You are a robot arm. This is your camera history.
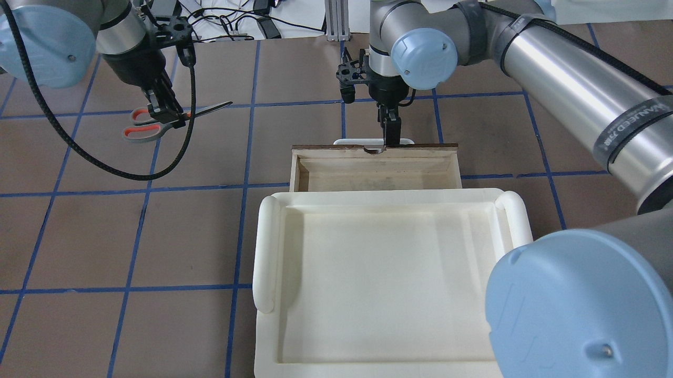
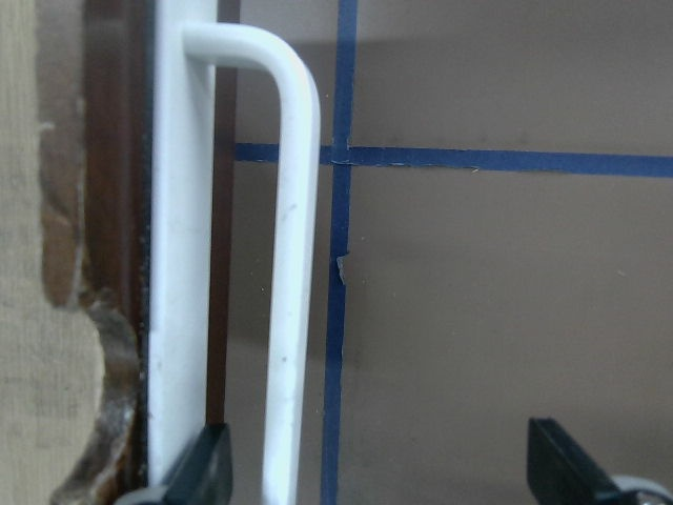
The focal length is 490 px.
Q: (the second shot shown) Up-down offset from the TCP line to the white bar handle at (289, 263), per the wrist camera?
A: Up: 6.1 cm.
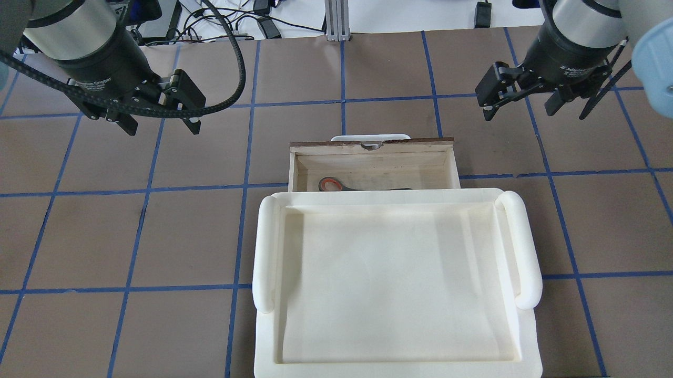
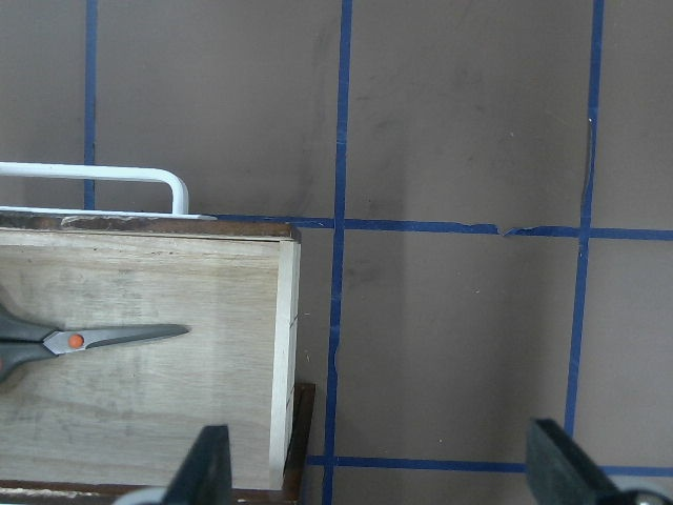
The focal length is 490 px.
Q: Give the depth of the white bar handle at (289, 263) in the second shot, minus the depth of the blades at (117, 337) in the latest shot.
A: -23.5 cm.
